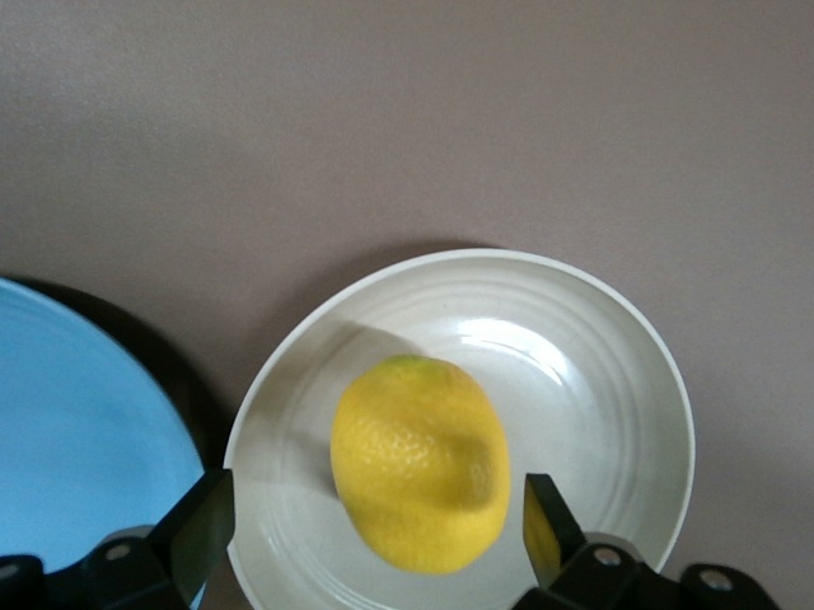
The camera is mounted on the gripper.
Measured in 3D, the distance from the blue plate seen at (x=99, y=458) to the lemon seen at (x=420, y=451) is 5 in.
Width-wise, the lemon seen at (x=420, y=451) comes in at 2 in.
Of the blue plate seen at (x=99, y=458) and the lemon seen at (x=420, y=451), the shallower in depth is the lemon.
